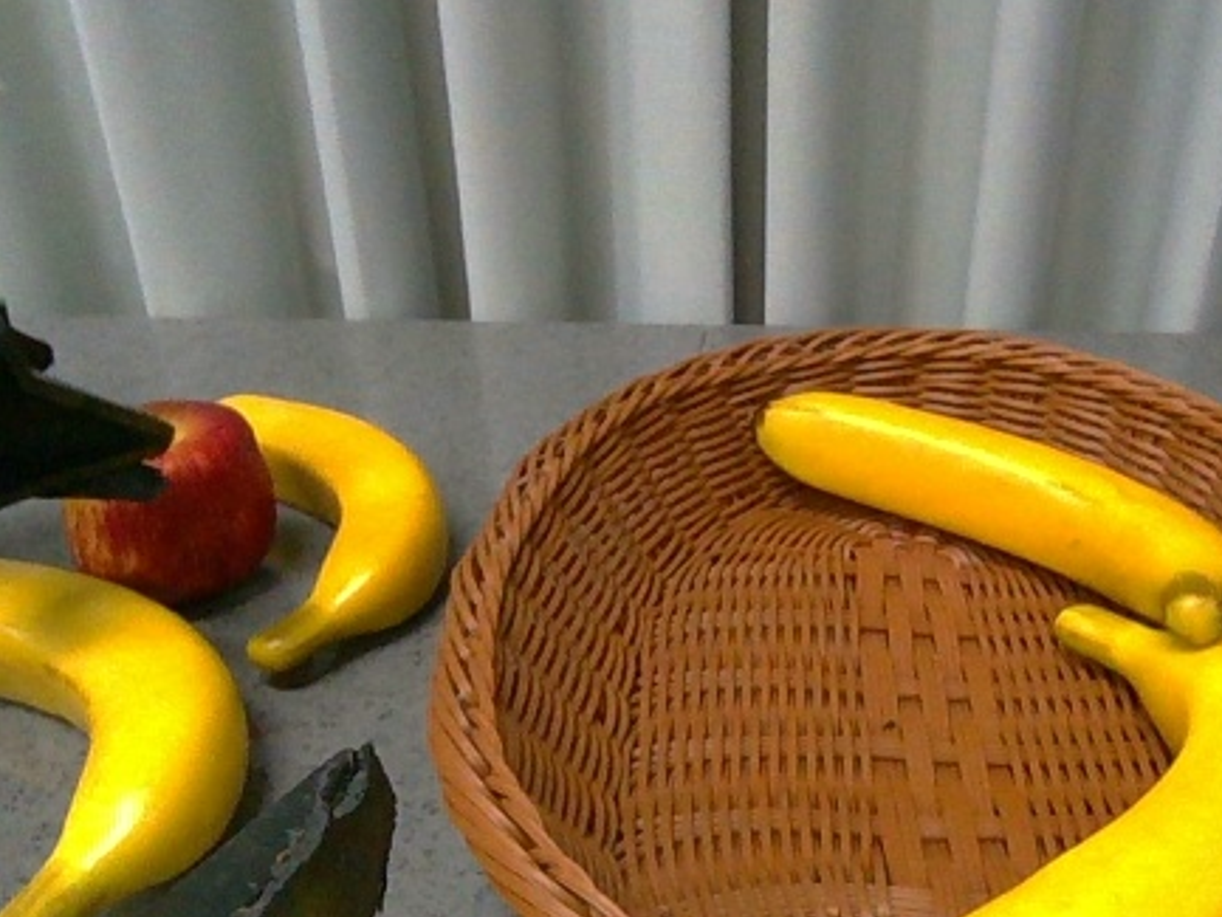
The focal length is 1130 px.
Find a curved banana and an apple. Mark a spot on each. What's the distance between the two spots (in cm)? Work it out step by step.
Curved banana: at (975, 481), depth: about 38.0 cm
Apple: at (184, 545), depth: about 37.5 cm
Difference across the image: about 26.6 cm
Depth difference = 38.0 - 37.5 = 0.5 cm
Distance = sqrt(difference across the image^2 + depth difference^2) = sqrt(26.6^2 + 0.5^2) = 26.6 cm
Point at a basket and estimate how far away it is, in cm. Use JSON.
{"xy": [760, 723], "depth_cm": 32.4}
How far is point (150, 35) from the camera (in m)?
0.585
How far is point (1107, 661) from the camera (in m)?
0.339
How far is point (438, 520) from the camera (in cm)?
40.4
